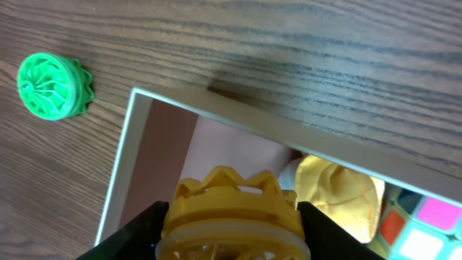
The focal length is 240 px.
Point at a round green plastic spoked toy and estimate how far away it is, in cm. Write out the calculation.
Pixel: (56, 94)
Endpoints: (55, 55), (55, 120)
Size in the image = 120 - 55 = 65 px
True size: about 5.0 cm
Distance from the camera = focal length * true size / size in the image = 240 * 5.0 / 65 = 18.5 cm
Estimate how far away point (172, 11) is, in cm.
17.6
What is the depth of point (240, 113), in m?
0.120
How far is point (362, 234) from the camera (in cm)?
12.2
